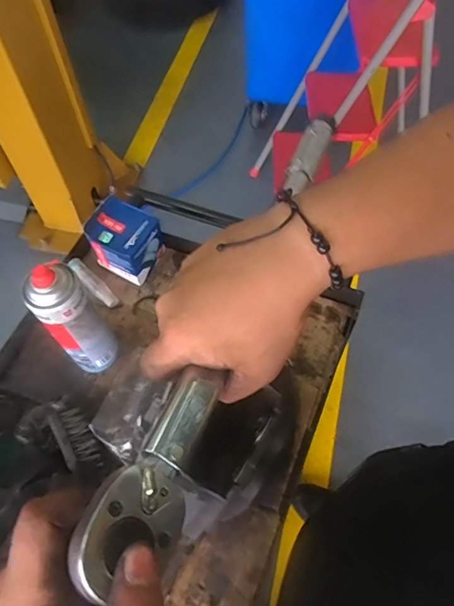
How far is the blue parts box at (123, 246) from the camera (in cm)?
75.4
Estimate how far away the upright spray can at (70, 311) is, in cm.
61.2
